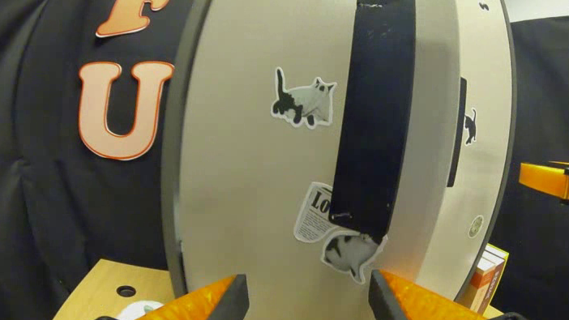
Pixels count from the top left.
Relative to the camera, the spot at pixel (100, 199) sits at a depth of 66.4 cm.
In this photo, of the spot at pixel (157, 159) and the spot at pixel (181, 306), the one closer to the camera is the spot at pixel (181, 306).
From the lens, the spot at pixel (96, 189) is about 65.6 cm away.
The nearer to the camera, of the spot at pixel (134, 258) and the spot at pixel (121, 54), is the spot at pixel (121, 54).
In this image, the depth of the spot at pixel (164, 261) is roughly 73.5 cm.
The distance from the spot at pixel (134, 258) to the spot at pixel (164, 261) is 11.4 cm.
